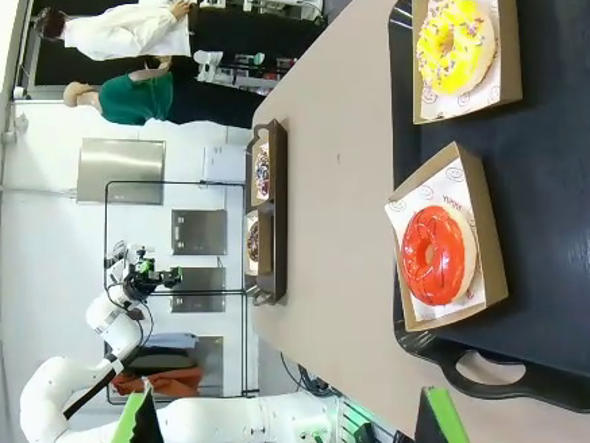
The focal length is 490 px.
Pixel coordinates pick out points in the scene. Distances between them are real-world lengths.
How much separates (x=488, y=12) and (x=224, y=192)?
13.968 feet

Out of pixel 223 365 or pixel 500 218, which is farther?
pixel 223 365

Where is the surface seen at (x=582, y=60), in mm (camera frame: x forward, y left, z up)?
(298, -205, 120)

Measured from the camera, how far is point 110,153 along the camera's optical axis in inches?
168.60

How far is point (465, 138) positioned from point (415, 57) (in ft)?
0.31

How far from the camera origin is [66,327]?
3.96 m

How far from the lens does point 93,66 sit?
4.43 m

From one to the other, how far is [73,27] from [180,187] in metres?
2.30

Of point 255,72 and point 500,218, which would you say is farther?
point 255,72

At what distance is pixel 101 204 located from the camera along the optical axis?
4.21 metres

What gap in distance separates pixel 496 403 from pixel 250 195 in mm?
901

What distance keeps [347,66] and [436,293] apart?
41.3 centimetres

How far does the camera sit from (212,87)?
3087mm

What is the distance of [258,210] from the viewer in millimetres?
1058

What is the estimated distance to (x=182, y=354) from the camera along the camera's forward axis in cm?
414.0

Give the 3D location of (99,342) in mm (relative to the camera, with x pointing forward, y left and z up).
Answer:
(4017, 1740, -1051)

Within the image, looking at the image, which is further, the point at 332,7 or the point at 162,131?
the point at 162,131

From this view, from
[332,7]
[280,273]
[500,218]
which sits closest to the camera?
[500,218]

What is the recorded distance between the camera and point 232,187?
458.3 centimetres

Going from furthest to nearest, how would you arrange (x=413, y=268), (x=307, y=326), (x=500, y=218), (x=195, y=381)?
(x=195, y=381)
(x=307, y=326)
(x=413, y=268)
(x=500, y=218)

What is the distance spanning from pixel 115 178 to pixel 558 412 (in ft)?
14.43

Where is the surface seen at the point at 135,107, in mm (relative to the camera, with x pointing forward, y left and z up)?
(2908, 987, 727)

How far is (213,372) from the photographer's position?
4291mm
